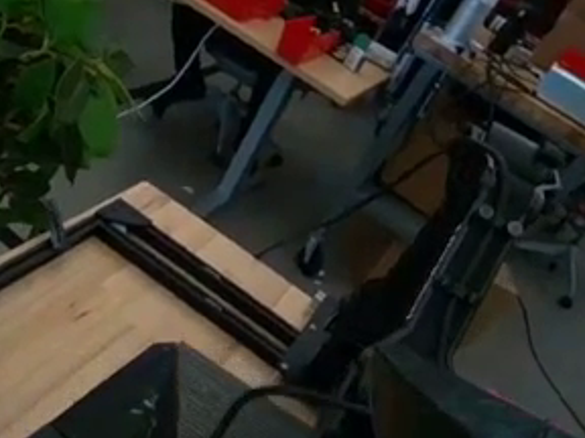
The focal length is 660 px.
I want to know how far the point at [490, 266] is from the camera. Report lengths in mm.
Looks like 518 mm.
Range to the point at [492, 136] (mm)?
613 mm or so.
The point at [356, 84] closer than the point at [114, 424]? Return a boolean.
False
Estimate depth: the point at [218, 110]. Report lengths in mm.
The point at [218, 110] sits about 3592 mm away.
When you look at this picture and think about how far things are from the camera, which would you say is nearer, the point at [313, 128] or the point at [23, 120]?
The point at [23, 120] is nearer.
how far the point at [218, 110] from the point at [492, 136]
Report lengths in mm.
I'd say 3079 mm.
